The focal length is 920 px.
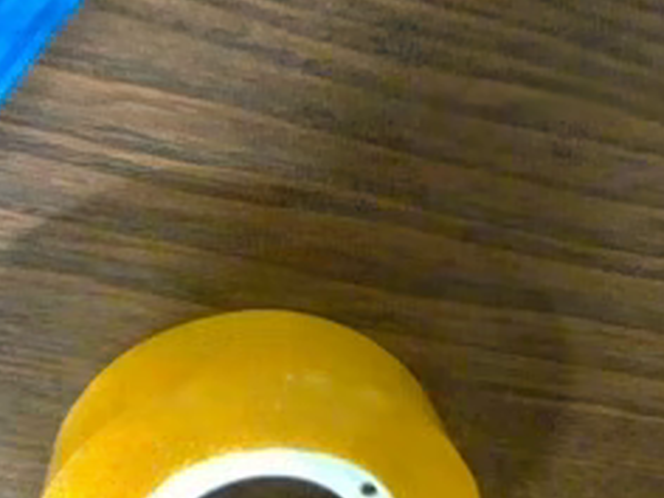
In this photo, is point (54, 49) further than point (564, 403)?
No

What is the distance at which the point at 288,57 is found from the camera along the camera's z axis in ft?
0.371

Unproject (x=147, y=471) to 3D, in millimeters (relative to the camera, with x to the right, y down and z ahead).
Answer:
(-21, 26, 106)

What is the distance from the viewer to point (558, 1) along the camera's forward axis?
115 mm

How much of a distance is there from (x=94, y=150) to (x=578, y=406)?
0.076 m

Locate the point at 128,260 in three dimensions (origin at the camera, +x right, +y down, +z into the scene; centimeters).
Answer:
(-2.5, 0.2, 11.8)

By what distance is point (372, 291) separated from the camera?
0.124 m

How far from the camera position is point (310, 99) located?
4.52 inches

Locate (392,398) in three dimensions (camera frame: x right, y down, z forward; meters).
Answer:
(0.008, 0.018, 0.112)

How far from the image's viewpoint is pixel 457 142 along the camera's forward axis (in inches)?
4.67

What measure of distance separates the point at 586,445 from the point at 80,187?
0.081 m

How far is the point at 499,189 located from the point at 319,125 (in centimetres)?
2.5

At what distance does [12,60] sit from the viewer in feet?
0.322

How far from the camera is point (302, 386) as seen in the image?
106 millimetres

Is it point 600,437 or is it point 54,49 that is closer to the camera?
point 54,49

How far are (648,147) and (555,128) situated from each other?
0.046 feet

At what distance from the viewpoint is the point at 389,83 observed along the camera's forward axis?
0.115 meters

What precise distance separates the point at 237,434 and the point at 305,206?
0.031 meters

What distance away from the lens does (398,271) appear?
12.3 centimetres

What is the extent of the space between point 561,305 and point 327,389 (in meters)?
0.040
